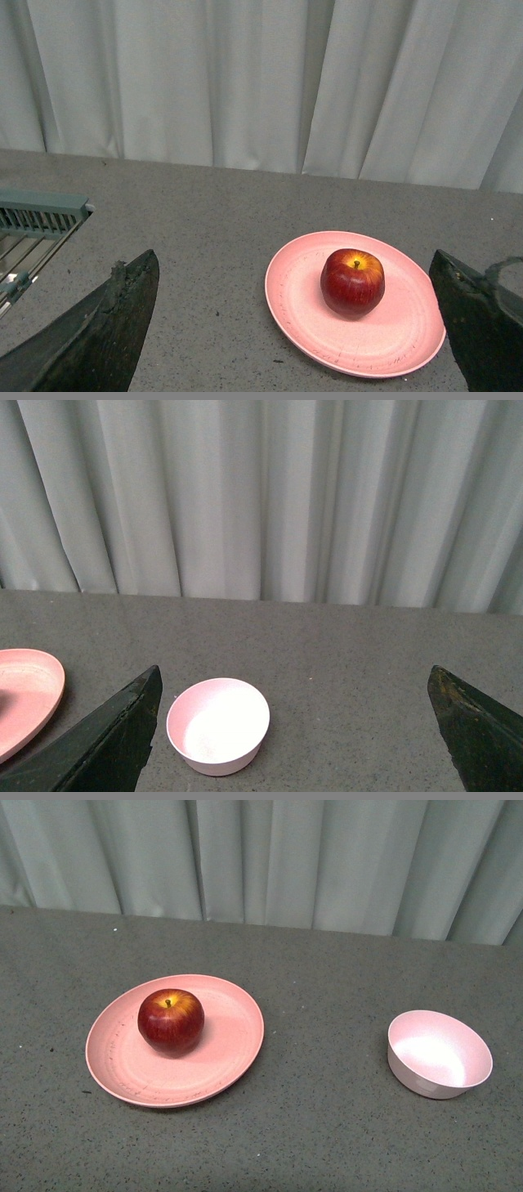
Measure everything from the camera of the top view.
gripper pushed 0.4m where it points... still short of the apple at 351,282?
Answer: nope
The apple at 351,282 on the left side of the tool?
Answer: nope
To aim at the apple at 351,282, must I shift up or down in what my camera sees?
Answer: Down.
